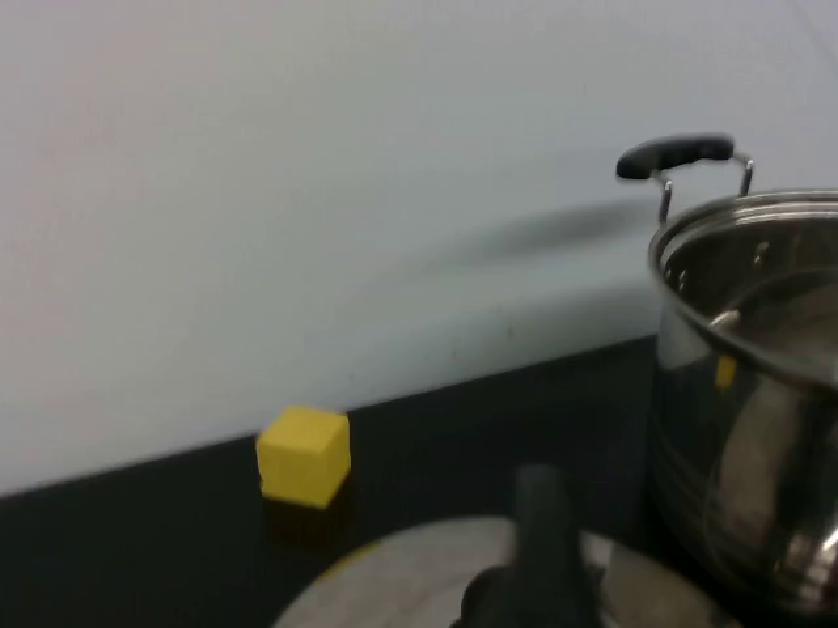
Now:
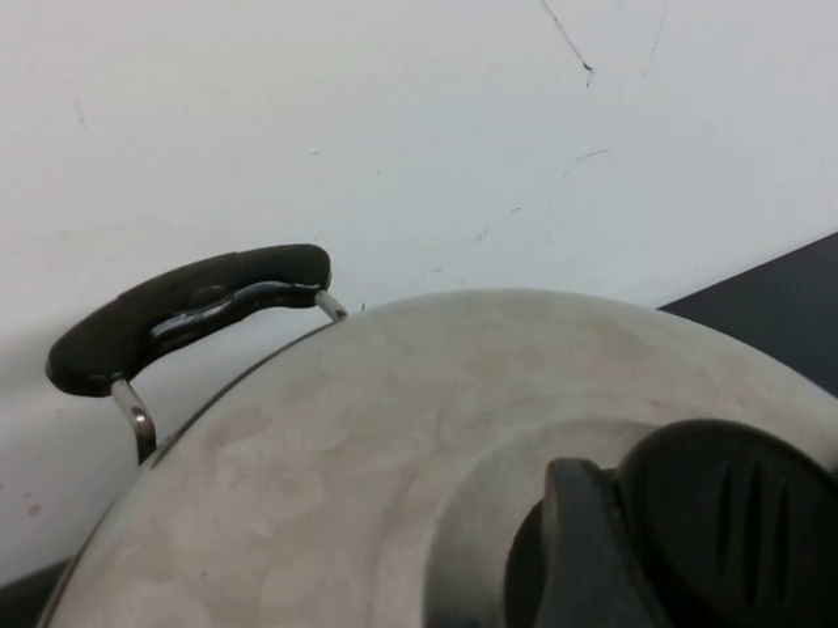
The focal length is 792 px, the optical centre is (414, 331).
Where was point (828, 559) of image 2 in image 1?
on the gripper
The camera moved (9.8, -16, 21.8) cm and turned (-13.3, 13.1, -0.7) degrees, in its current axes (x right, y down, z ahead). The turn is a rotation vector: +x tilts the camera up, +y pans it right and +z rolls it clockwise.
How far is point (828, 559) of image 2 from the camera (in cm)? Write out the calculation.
In image 1: it moves with the camera, so can't triangulate
Estimated depth ~ 10.5 cm
